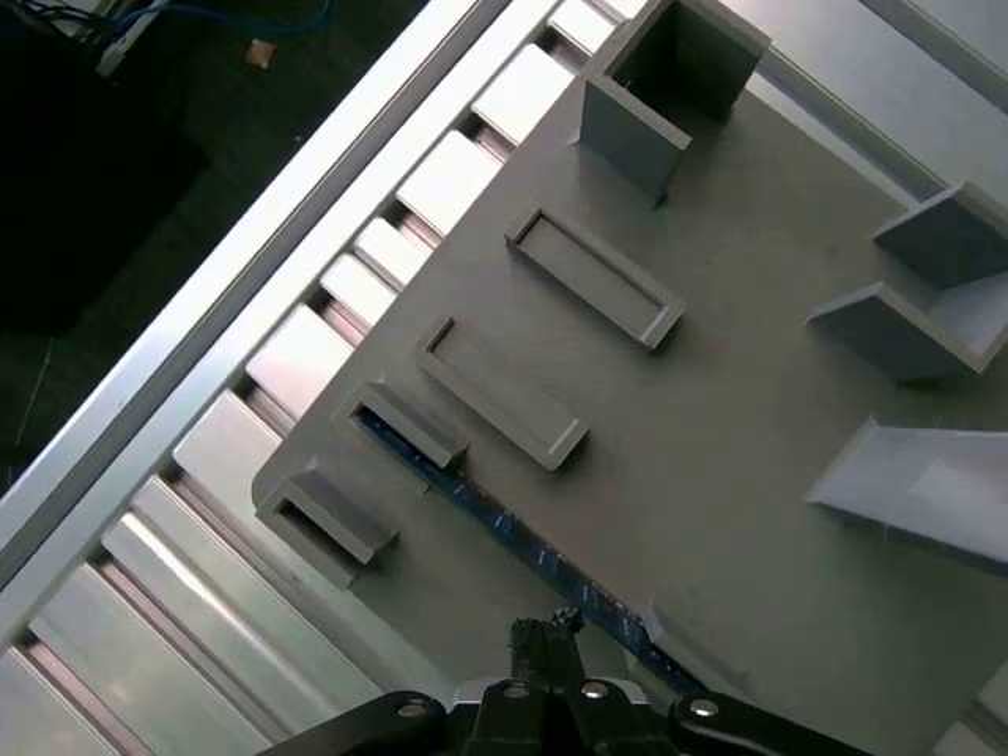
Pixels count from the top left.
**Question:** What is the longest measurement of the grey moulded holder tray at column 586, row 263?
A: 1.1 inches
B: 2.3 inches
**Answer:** B: 2.3 inches

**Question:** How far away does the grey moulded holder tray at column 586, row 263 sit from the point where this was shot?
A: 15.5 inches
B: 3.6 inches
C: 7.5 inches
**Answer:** C: 7.5 inches

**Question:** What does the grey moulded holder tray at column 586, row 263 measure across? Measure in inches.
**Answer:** 0.7 inches

